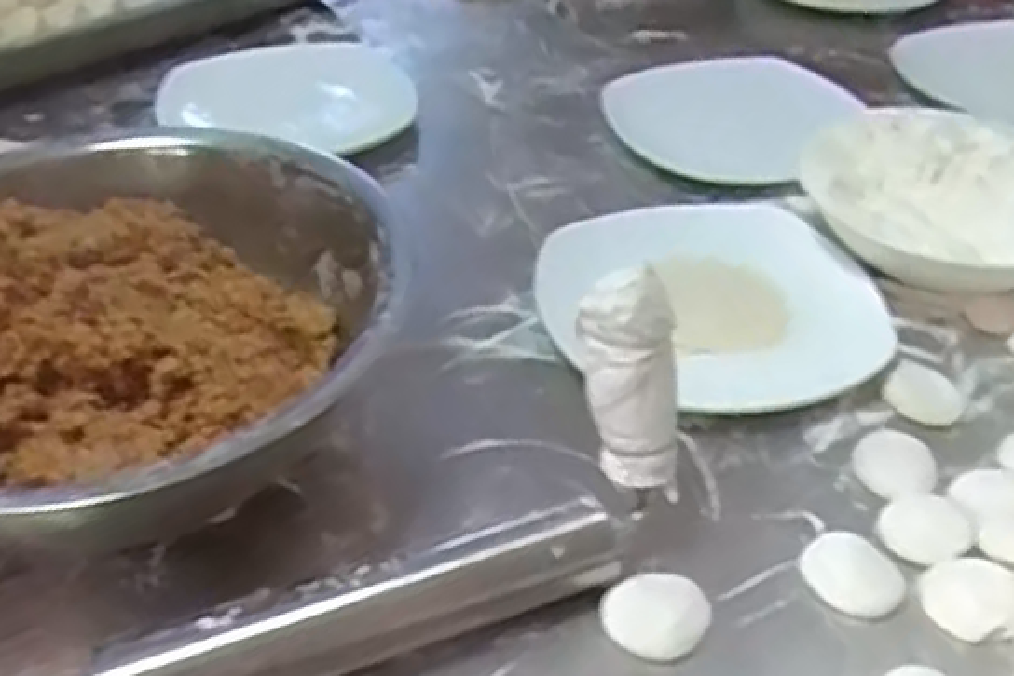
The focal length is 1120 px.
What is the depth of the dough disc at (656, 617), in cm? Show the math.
Endpoints: (599, 612), (712, 612)
Real size ≈ 4.6 cm
Size in pixels = 712 - 599 = 113 px
Distance from the camera = focal length · real size / size in pixels = 1120 · 4.6 / 113 = 45.6 cm
